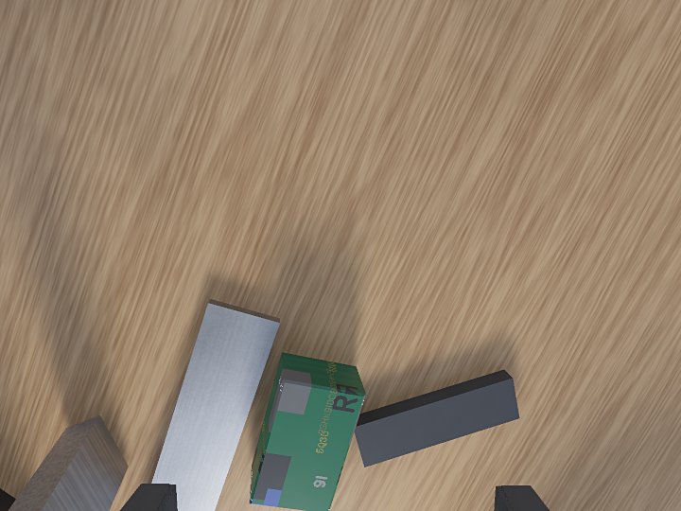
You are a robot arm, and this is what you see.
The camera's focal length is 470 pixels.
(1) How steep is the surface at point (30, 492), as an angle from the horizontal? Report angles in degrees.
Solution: 90 degrees
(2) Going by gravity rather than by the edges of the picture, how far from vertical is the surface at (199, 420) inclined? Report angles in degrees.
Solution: 90 degrees
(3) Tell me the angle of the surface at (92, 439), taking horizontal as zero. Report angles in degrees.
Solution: 90 degrees
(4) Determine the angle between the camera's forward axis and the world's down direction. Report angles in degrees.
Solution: 16 degrees
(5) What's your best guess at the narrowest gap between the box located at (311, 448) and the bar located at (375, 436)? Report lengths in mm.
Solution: 4 mm
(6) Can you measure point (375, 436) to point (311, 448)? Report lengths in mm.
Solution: 32 mm
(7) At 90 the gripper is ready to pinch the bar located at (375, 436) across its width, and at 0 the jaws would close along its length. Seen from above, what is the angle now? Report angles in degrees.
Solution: 15 degrees
